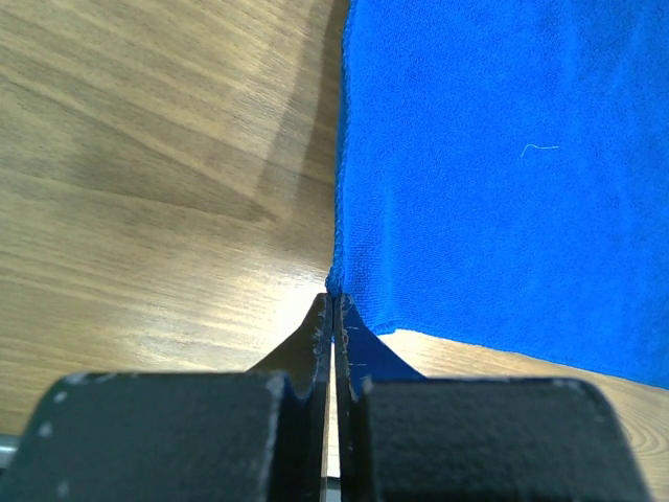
the blue towel at x=502, y=178 or the table at x=137, y=157 in front ... the table
d(the blue towel at x=502, y=178, the table at x=137, y=157) ... 17.4 cm
the point at x=541, y=343 depth estimate ... 25.4 cm
depth at the point at x=566, y=267 ... 24.5 cm
distance from the point at x=147, y=141 to the point at x=259, y=155 ... 4.4 cm
the point at x=536, y=70–the point at x=566, y=267 distance ... 11.6 cm
